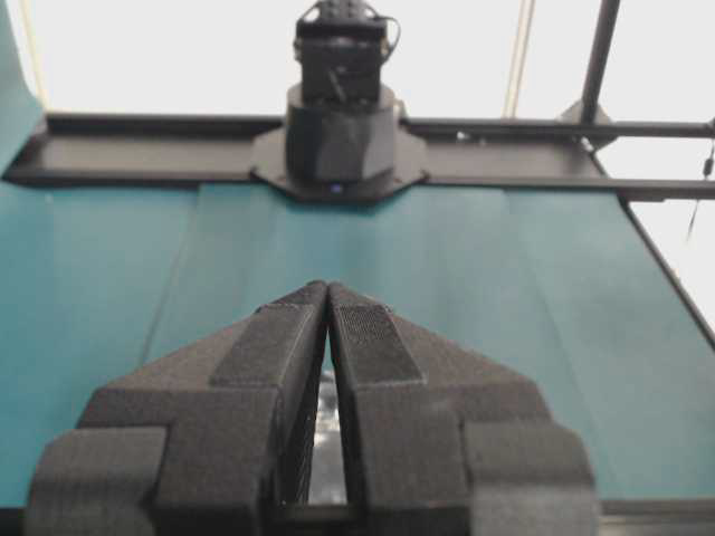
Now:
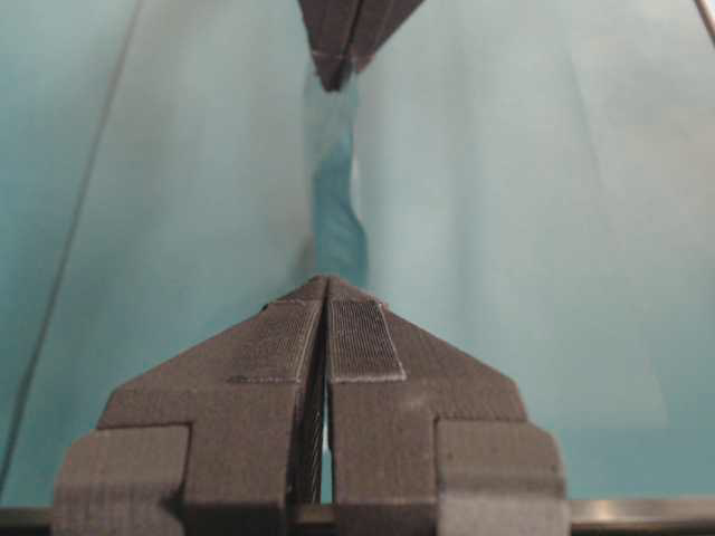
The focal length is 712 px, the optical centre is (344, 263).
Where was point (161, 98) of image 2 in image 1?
[190, 331]
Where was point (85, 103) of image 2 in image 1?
[125, 337]
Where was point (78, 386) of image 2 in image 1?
out of view
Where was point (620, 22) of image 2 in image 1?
[580, 255]
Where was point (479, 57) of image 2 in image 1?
[461, 287]
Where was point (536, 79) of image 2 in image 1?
[512, 302]
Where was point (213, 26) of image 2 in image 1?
[235, 274]
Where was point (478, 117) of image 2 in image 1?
[464, 334]
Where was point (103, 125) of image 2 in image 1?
[140, 354]
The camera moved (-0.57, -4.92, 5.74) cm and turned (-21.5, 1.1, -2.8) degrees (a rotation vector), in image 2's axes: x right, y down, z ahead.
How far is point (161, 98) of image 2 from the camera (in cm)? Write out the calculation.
Match in image 1: (190, 331)
Lens distortion: small
Without the rotation = (190, 331) rotated by (21.5, -1.1, 2.8) degrees = (173, 50)
Disparity in y = 50 − 98 = -48 px
Pixels from centre = 50 − 263 = -213 px
Depth = (focal length × move down − pixels from centre × move ahead) / disparity = (712 × (-4.92) − (-213) × 5.74) / (-48) = (-3503.04 − (-1222.62)) / (-48) = -2280.42 / (-48) = 47.5 cm
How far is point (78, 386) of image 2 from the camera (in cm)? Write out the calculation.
Match in image 1: out of view, so can't triangulate
Depth ≈ 34.4 cm
